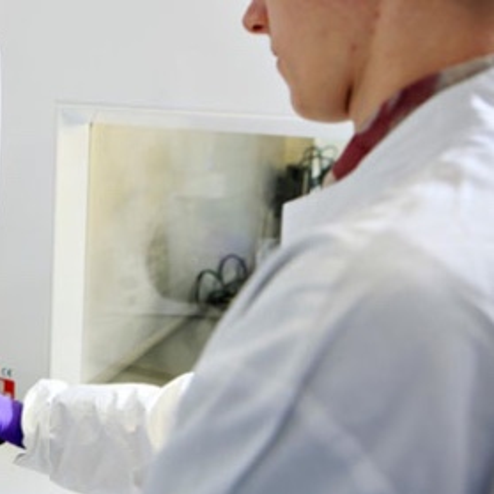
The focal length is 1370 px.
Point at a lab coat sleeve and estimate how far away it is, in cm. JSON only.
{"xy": [98, 432], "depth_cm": 138.9}
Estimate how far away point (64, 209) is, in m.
1.623
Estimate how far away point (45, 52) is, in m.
1.566
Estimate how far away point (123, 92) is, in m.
1.532
